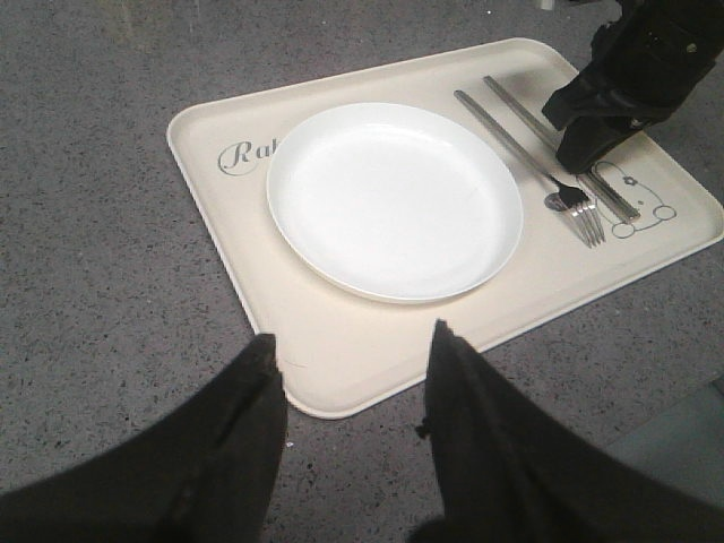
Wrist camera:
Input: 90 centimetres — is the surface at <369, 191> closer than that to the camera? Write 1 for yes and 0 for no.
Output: 1
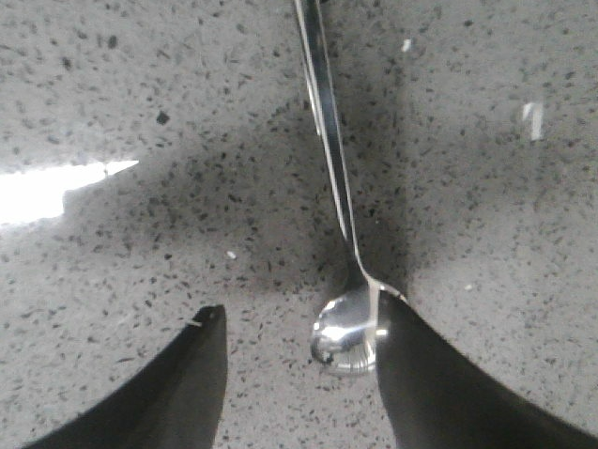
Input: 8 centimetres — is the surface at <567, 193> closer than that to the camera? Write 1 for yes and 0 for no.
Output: 0
